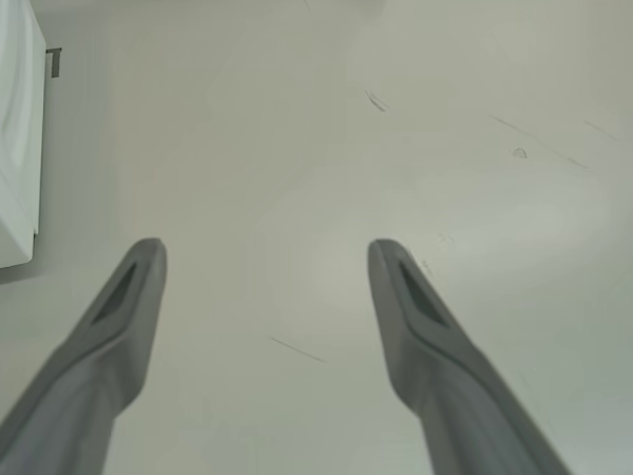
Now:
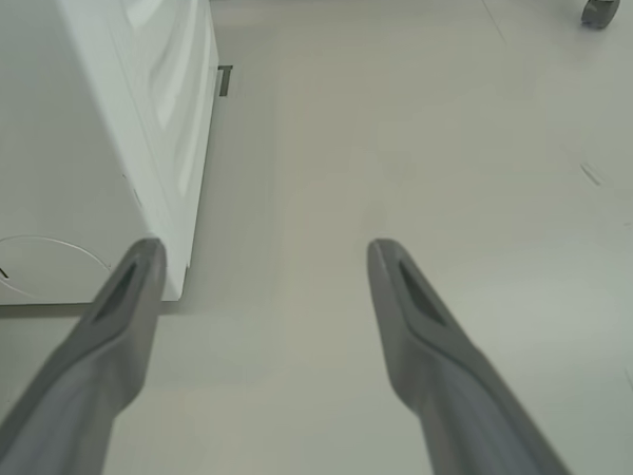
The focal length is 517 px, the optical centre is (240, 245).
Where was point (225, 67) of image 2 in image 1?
[54, 49]
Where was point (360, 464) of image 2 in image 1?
[211, 369]
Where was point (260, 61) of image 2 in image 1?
[88, 41]
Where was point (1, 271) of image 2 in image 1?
out of view
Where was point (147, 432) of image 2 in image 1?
[19, 385]
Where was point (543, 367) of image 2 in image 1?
[351, 264]
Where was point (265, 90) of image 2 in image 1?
[96, 67]
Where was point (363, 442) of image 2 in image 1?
[212, 351]
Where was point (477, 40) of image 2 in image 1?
[284, 4]
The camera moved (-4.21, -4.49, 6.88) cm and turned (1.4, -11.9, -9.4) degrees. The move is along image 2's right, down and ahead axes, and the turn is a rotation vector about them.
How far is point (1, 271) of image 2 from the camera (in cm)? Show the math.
Same point in image 1: out of view, so can't triangulate
Estimated depth ≈ 46.2 cm
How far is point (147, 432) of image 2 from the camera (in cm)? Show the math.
Same point in image 1: (19, 385)
Lens distortion: small
With the camera's turn undone = (19, 385) rotated by (-1.4, 11.9, 9.4) degrees = (117, 361)
Parallax in y = 361 - 432 = -71 px
Pixels from centre = 361 - 245 = 116 px
Depth = (focal length × move down - pixels from centre × move ahead) / parallax = (517 × (-4.49) - 116 × 6.88) / (-71) = (-2321.33 - 798.08) / (-71) = -3119.41 / (-71) = 43.9 cm
